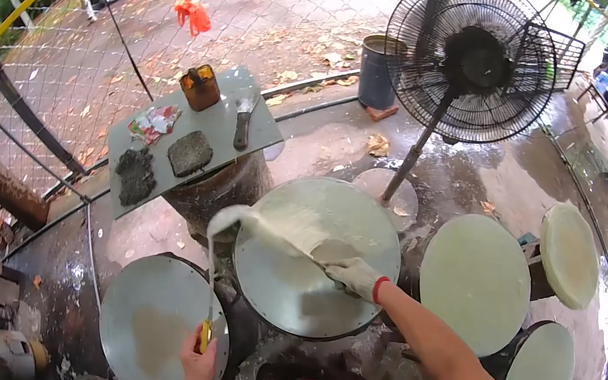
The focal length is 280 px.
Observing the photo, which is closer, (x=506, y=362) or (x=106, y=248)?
(x=506, y=362)

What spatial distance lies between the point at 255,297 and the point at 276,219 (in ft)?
0.628

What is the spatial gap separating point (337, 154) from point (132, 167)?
1315 millimetres

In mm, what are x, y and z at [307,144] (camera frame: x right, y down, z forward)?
(18, -294, 1765)

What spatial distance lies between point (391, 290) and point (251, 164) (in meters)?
0.497

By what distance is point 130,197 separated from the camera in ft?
1.883

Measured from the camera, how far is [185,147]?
0.642 m

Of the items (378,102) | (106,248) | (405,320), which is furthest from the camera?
(378,102)

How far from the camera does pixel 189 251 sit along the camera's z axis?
4.756 ft

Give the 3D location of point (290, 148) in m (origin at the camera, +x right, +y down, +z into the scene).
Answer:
(-0.088, -0.267, 1.736)

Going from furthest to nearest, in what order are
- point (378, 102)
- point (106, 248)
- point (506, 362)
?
point (378, 102)
point (106, 248)
point (506, 362)

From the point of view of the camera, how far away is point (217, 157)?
63.8 cm

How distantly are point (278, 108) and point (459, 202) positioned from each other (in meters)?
1.411

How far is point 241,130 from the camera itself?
2.139ft

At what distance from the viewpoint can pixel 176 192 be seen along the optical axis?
2.093ft

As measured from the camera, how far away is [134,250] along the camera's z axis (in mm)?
1455

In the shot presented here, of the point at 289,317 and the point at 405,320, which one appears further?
the point at 289,317

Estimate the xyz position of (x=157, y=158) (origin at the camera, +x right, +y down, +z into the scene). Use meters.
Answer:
(-0.375, -0.087, 0.628)

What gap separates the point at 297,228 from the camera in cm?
64.2

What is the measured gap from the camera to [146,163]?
0.607 metres

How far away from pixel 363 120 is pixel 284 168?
2.268 ft

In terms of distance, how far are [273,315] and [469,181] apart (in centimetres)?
174.5
